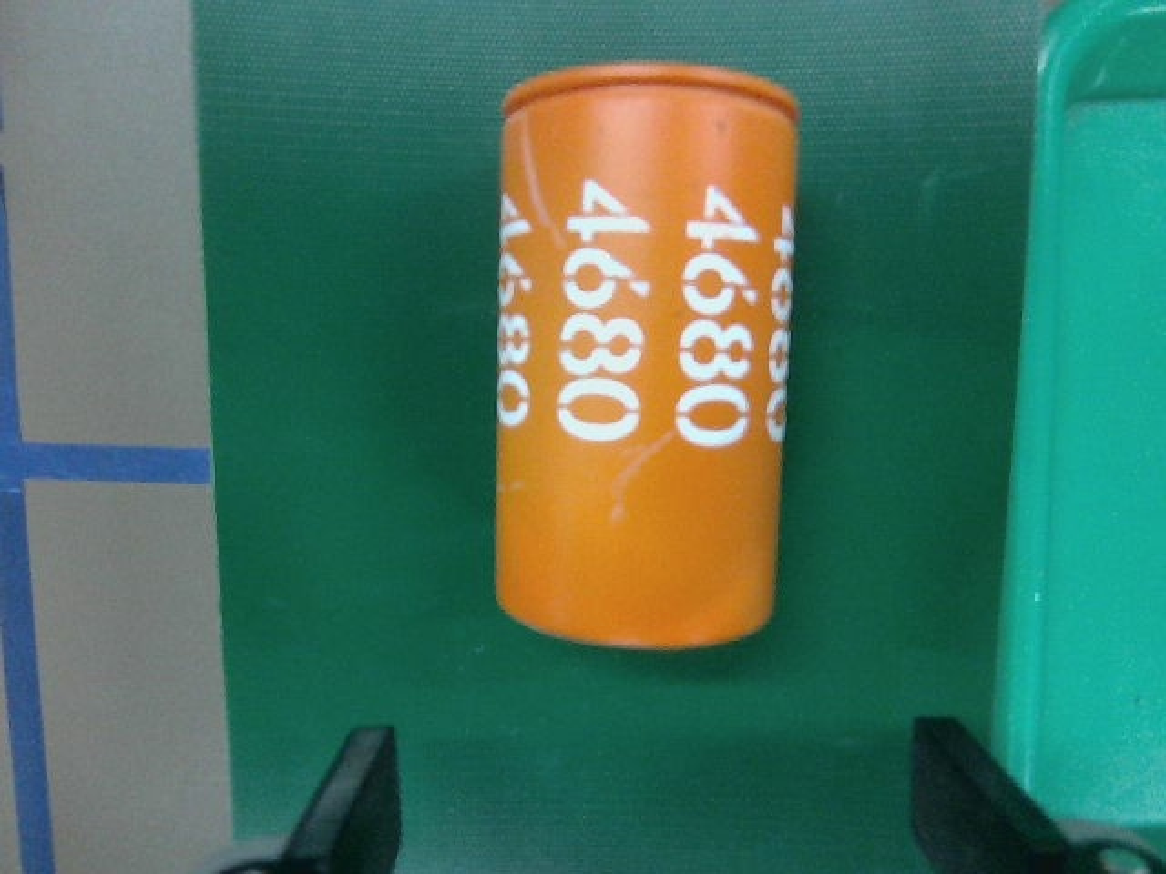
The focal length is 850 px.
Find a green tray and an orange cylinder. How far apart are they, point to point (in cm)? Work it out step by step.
Green tray: pixel (1083, 647), depth ≈ 23.1 cm
Orange cylinder: pixel (645, 286), depth ≈ 12.2 cm
Difference in the image plane ≈ 15.0 cm
Depth difference = 23.1 - 12.2 = 10.9 cm
Total distance = sqrt(difference in the image plane^2 + depth difference^2) = sqrt(15.0^2 + 10.9^2) = 18.5 cm
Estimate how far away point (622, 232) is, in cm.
12.1
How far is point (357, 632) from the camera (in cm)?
16.7
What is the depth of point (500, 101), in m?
0.156
